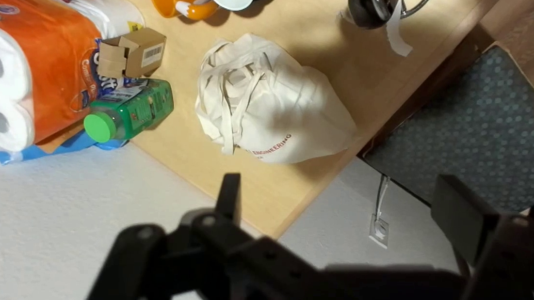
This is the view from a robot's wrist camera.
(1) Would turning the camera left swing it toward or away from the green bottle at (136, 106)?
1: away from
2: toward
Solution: 2: toward
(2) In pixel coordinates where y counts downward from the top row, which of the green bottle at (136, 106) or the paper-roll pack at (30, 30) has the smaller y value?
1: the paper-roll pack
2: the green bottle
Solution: 1: the paper-roll pack
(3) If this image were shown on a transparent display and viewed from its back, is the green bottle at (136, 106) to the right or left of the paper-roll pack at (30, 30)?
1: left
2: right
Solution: 1: left
